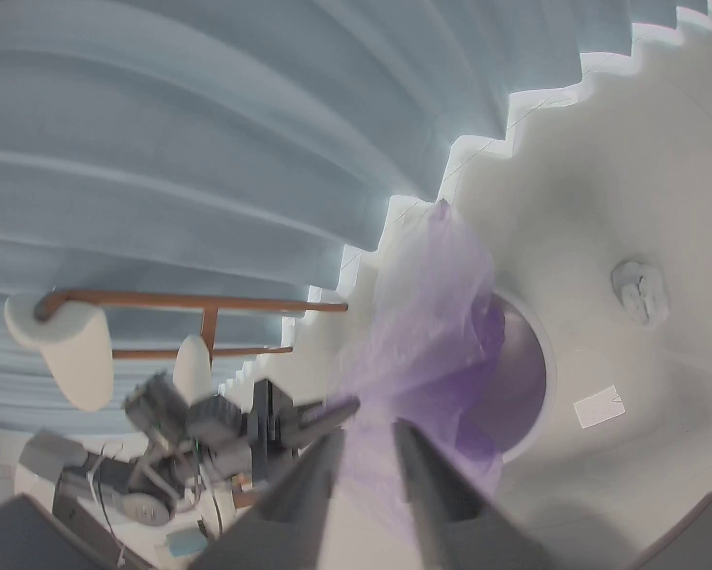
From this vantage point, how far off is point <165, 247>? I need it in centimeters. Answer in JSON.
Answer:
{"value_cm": 44.3}
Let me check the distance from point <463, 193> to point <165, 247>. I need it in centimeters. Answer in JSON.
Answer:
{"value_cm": 64.7}
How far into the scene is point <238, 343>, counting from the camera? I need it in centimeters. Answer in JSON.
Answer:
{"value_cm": 81.8}
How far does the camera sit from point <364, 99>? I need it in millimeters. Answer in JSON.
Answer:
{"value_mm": 373}
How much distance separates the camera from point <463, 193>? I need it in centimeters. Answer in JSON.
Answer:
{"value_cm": 51.8}
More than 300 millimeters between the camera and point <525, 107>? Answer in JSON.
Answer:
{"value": true}
